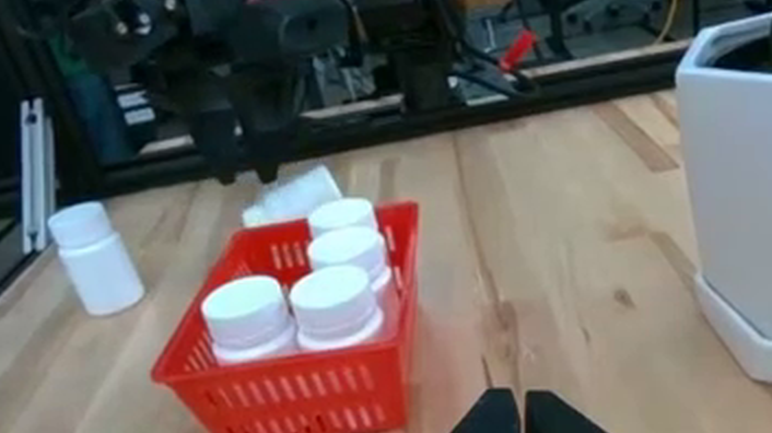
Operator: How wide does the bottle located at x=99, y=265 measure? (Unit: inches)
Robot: approx. 1.6 inches
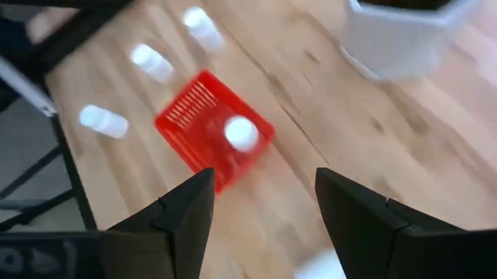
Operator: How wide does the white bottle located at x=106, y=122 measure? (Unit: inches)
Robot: approx. 1.5 inches
